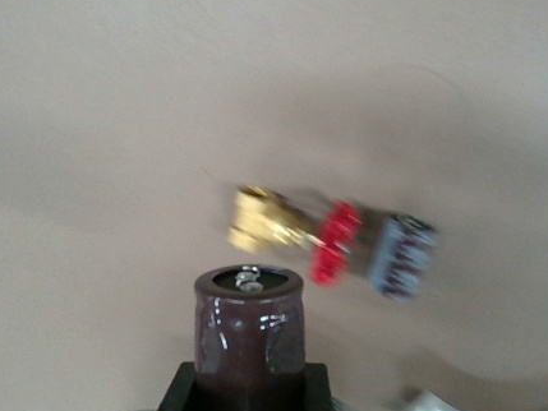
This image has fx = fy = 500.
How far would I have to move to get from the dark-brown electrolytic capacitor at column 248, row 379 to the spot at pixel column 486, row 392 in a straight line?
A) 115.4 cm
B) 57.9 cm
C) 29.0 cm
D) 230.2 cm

C

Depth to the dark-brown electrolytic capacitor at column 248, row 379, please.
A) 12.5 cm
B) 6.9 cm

A

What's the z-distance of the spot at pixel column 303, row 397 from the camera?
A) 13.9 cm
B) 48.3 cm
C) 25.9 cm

A

